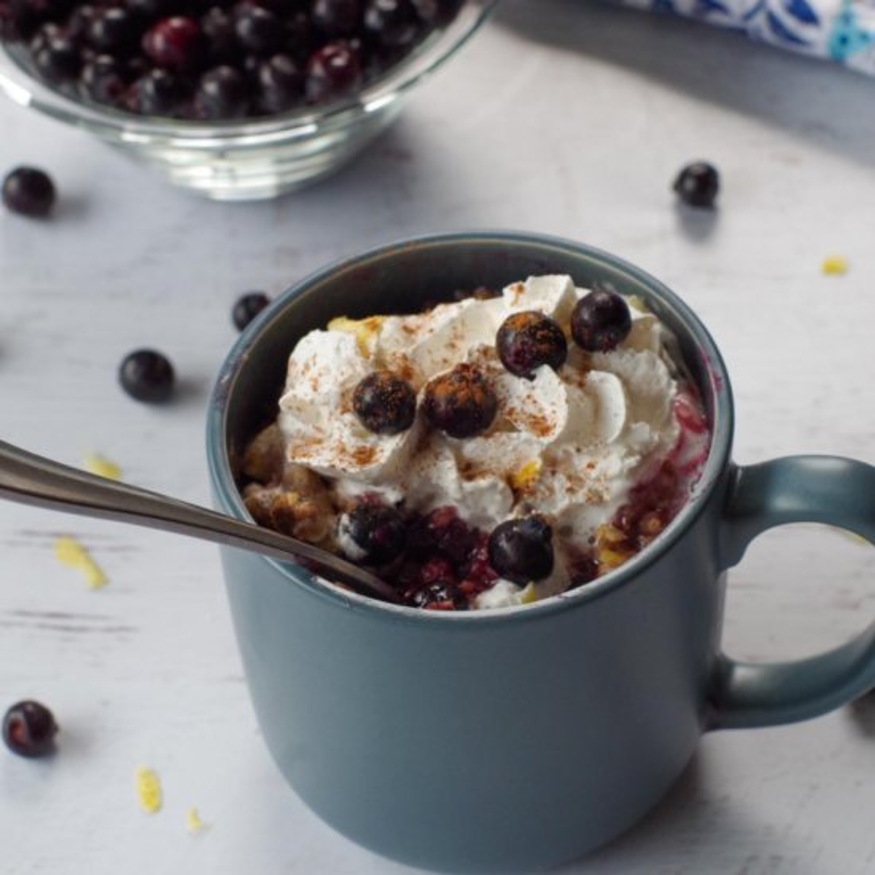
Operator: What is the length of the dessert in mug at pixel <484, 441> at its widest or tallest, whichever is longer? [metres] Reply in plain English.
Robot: Approximately 0.074 metres.
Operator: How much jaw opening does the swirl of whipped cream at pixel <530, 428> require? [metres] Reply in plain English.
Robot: Probably around 0.064 metres.
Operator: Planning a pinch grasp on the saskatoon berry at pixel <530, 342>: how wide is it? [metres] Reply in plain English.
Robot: Around 0.011 metres, I'd say.
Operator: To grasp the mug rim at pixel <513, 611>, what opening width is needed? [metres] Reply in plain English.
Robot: Close to 0.081 metres.
